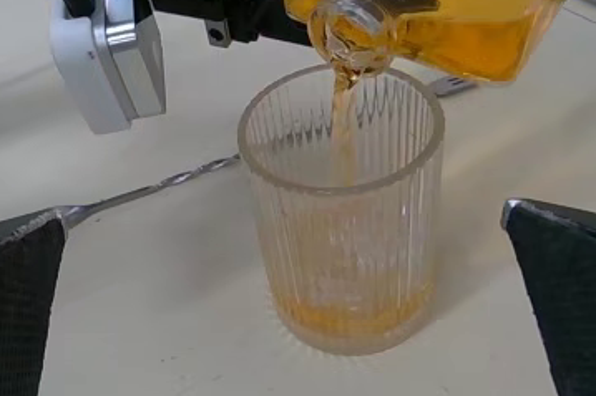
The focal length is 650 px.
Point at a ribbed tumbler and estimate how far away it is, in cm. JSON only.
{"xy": [344, 204], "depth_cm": 19.8}
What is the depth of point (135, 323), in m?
0.283
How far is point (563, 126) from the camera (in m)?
0.327
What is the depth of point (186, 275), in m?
0.298
